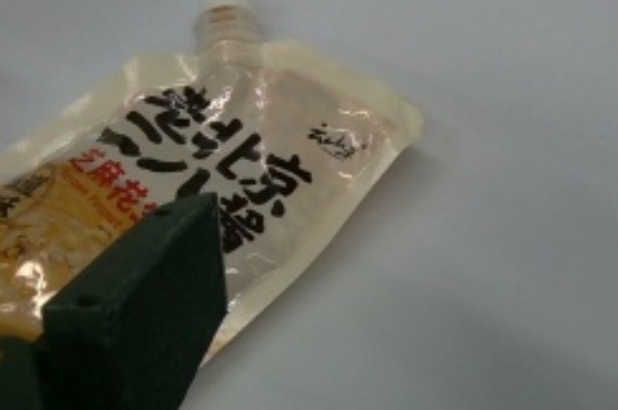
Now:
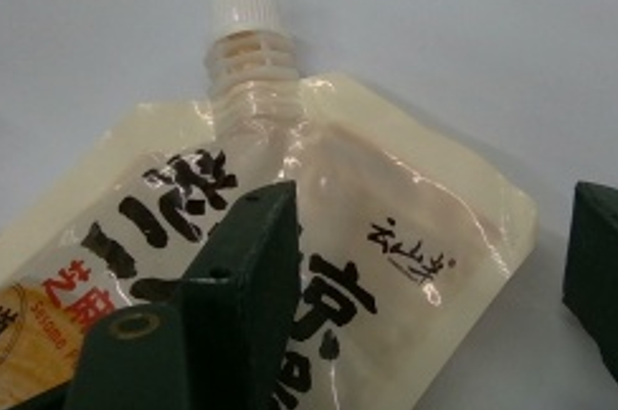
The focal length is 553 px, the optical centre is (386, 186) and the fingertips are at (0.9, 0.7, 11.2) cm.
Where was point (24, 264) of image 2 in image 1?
[50, 153]
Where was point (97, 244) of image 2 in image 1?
[110, 138]
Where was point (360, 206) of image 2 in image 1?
[303, 118]
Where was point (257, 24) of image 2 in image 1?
[233, 2]
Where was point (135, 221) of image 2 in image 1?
[139, 126]
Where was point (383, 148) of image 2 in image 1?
[321, 82]
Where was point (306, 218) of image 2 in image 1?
[263, 130]
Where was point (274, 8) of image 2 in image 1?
out of view
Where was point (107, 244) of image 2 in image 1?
[118, 137]
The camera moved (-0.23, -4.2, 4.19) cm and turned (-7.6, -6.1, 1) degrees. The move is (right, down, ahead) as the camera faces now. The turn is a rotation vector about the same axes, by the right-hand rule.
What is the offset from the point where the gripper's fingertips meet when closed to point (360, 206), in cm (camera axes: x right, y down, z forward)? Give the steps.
Match in image 1: (303, 118)
Lens distortion: small
With the camera's turn undone = (303, 118) rotated by (7.6, 6.1, -1) degrees = (359, 44)
Shift in y = 44 - 206 = -162 px
Pixels from centre = 44 - 186 = -142 px
Depth = (focal length * move down - pixels from centre * move ahead) / shift = (553 * (-4.2) - (-142) * 4.19) / (-162) = (-2322.6 - (-594.98)) / (-162) = -1727.62 / (-162) = 10.7 cm
Right of the camera = (x - centre x) * depth / focal length = (360 - 386) * 10.7 / 553 = -0.5 cm
Down from the camera = (y - centre y) * depth / focal length = (206 - 186) * 10.7 / 553 = 0.4 cm
From the fingertips = (right, down, depth) - fingertips = (-0.5, 0.4, 10.7) - (0.9, 0.7, 11.2) = (-1.4, -0.3, -0.5) cm
Between the fingers? yes
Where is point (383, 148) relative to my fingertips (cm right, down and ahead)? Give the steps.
Match in image 1: (321, 82)
Lens distortion: small
With the camera's turn undone = (321, 82) rotated by (7.6, 6.1, -1) degrees = (377, 5)
Shift in y = 5 - 148 = -143 px
Pixels from centre = 5 - 186 = -181 px
Depth = (focal length * move down - pixels from centre * move ahead) / shift = (553 * (-4.2) - (-181) * 4.19) / (-143) = (-2322.6 - (-758.39)) / (-143) = -1564.21 / (-143) = 10.9 cm
Right of the camera = (x - centre x) * depth / focal length = (383 - 386) * 10.9 / 553 = -0.1 cm
Down from the camera = (y - centre y) * depth / focal length = (148 - 186) * 10.9 / 553 = -0.7 cm
From the fingertips = (right, down, depth) - fingertips = (-0.1, -0.7, 10.9) - (0.9, 0.7, 11.2) = (-1.0, -1.4, -0.3) cm
Between the fingers? maybe
